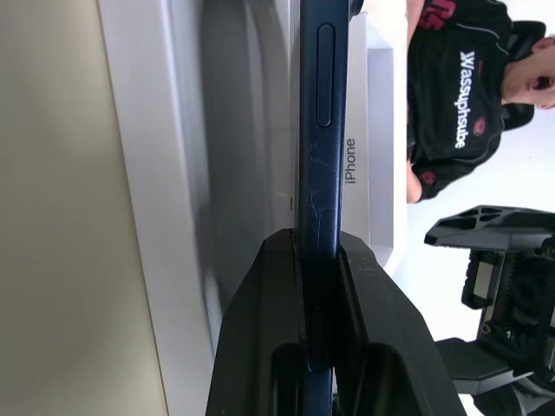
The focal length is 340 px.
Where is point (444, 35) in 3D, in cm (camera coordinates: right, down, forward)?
(42.4, -44.6, 85.6)

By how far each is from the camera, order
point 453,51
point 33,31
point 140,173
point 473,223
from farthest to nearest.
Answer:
point 453,51 > point 473,223 > point 140,173 > point 33,31

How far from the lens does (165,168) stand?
0.093m

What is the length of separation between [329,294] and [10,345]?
6.9 cm

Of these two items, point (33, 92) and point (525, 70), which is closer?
point (33, 92)

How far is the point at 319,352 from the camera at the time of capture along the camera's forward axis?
77 mm

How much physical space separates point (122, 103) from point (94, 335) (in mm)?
62

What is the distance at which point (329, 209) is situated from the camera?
75 mm

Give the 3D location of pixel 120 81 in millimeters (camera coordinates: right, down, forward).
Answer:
(-42, -34, 90)

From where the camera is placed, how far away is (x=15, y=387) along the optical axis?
2.85 inches

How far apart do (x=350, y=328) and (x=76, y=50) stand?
0.087 m

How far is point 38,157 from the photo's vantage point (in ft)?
0.241

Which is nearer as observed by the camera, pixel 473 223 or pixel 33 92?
pixel 33 92

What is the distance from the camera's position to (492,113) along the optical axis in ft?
3.002

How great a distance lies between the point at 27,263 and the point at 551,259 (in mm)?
201

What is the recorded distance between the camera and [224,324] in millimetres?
63

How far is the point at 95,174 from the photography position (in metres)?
0.085

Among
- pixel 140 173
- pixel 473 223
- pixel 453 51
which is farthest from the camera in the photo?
pixel 453 51

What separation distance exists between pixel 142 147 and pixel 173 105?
1.5cm

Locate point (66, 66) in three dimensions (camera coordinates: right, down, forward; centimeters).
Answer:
(-4.9, -3.3, 7.7)

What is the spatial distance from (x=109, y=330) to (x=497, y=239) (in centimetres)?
14.9

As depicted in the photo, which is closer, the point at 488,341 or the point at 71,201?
the point at 71,201

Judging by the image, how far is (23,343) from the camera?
7.3 centimetres
